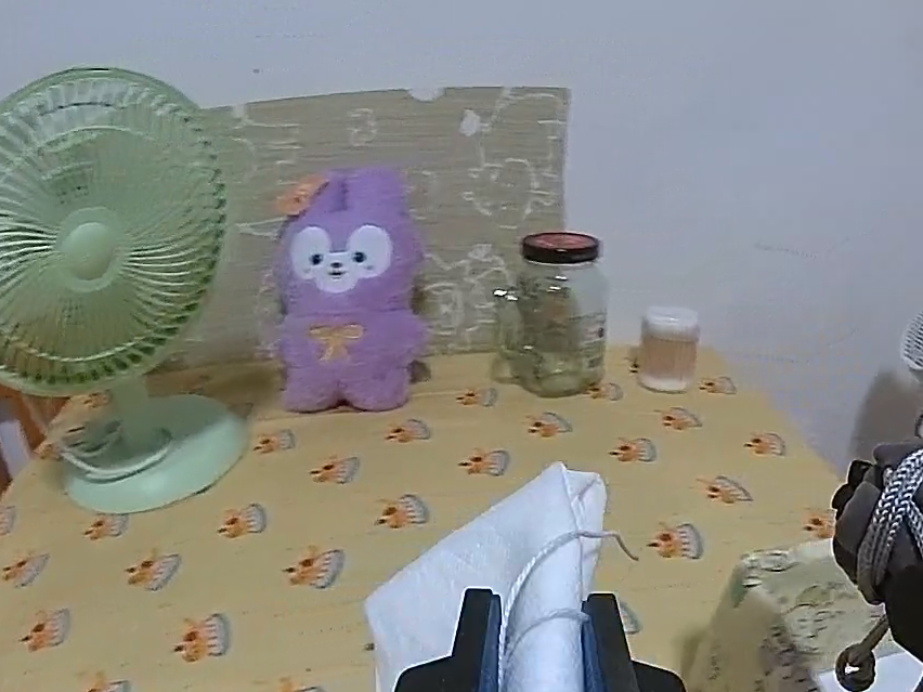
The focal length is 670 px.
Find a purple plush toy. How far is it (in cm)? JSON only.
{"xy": [352, 338], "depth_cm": 56.0}
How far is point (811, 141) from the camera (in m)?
0.655
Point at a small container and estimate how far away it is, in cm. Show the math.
Pixel: (551, 318)
Edge pixels: (551, 232), (551, 396)
Apparent span = 396 − 232 = 164 px
Real span ≈ 15.1 cm
Depth = focal length × real span ÷ apparent span = 670 × 15.1 ÷ 164 = 61.7 cm
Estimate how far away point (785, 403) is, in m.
0.818
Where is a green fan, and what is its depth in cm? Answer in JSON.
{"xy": [76, 220], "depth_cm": 31.3}
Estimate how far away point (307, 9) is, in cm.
50.6
